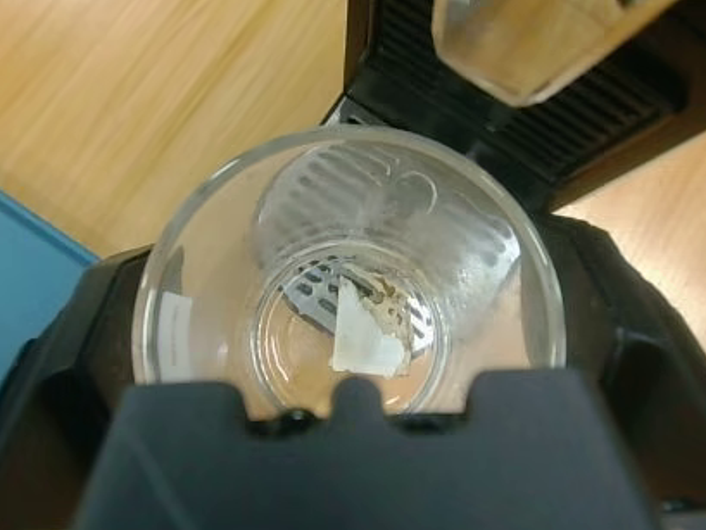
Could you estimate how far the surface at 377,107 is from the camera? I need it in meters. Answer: 0.178 m
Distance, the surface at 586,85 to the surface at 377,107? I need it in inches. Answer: 3.2 in
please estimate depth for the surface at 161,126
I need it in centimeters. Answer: 20.7 cm
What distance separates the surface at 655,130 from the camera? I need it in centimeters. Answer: 11.1 cm
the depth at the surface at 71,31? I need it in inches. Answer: 8.3 in
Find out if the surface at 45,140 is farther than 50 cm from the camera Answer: no
